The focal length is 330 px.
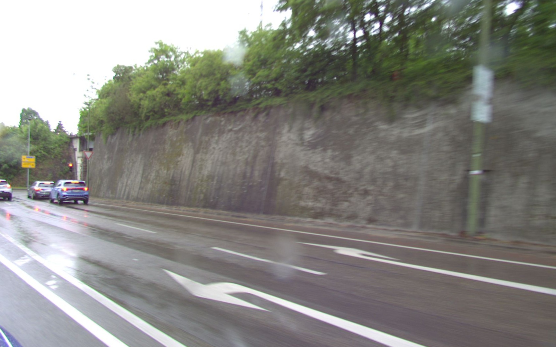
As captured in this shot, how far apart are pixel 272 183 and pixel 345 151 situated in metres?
3.31

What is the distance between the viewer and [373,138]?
404 inches

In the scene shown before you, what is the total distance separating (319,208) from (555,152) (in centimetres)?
613

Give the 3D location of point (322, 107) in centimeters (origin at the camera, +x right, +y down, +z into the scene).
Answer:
(160, -228, 1193)

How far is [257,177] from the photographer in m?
13.5

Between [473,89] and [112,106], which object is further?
[112,106]

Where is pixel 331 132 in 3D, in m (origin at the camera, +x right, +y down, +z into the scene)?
(1.83, -1.38, 11.45)

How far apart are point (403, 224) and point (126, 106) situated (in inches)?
818

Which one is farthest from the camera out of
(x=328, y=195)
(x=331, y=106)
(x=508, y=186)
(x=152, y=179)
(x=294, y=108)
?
(x=152, y=179)

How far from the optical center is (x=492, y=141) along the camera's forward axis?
26.4ft

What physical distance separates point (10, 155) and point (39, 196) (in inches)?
1266

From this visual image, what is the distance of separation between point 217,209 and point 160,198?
19.1 ft

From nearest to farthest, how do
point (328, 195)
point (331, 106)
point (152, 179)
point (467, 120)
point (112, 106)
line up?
point (467, 120) < point (328, 195) < point (331, 106) < point (152, 179) < point (112, 106)

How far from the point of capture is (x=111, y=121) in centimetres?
2726

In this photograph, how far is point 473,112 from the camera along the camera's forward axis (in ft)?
27.7

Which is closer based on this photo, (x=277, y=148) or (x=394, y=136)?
(x=394, y=136)

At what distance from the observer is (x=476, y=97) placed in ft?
27.8

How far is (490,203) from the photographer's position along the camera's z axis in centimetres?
787

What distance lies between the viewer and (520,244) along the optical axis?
7072 mm

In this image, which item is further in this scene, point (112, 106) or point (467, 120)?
point (112, 106)

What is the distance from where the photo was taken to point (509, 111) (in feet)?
26.0

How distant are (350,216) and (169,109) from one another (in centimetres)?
1433

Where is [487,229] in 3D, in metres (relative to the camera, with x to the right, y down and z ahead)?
(4.89, 1.27, 7.85)
